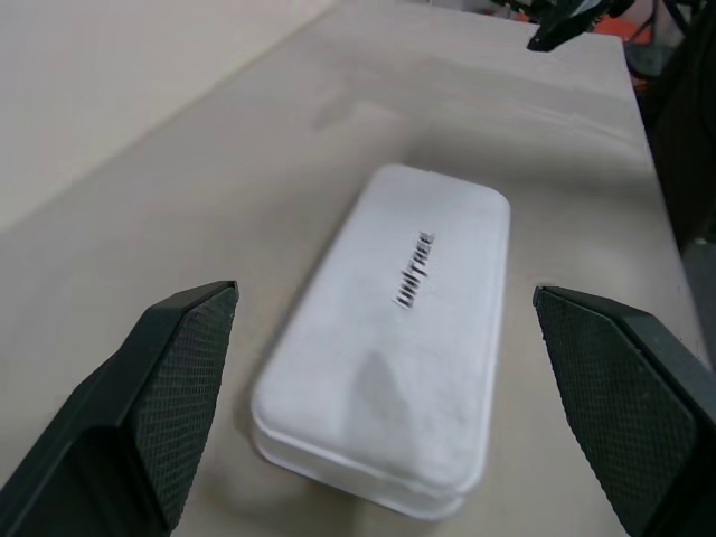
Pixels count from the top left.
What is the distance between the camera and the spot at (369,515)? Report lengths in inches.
The camera is 6.4 in from the spot at (369,515).
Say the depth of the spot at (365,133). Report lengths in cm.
36.7 cm from the camera.
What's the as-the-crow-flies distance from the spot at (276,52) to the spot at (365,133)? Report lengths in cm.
Around 19.8 cm.
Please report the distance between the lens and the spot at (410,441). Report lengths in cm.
It's about 15.4 cm away.
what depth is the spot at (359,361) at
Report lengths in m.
Approximately 0.176 m.
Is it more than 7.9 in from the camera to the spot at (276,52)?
yep
